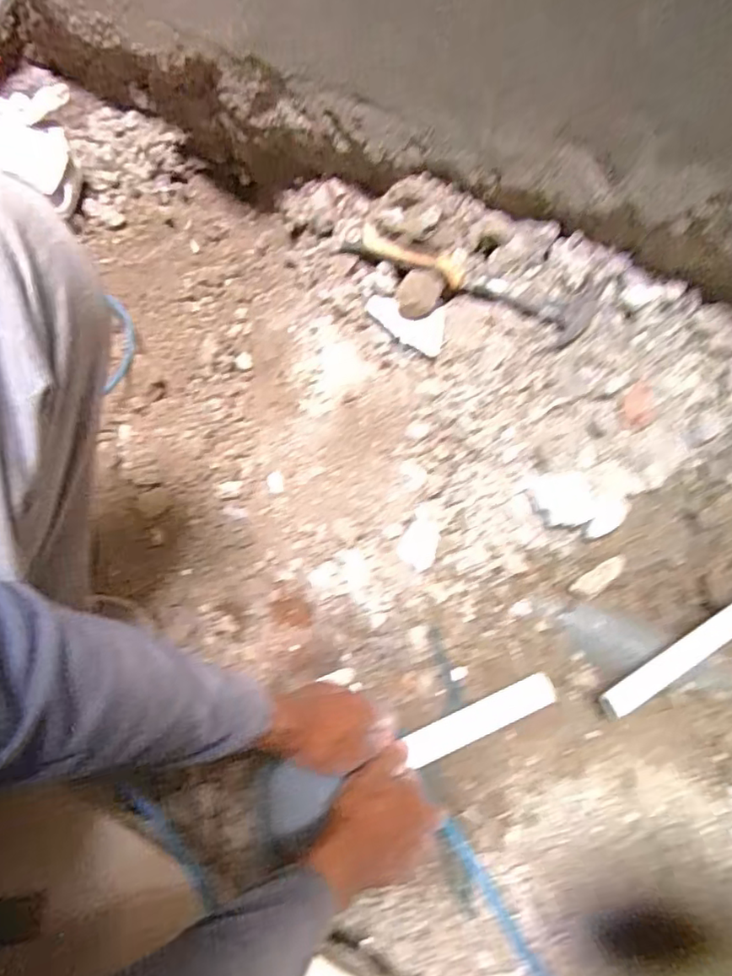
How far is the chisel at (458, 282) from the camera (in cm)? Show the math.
Edge pixels: (363, 246), (592, 318)
Actual span ~ 27.3 cm
Span in the image = sqrt((592 - 363)**2 + (318 - 246)**2) = 240 px
Focal length ~ 590 px
Distance from the camera = focal length * actual span / span in the image = 590 * 27.3 / 240 = 67.1 cm
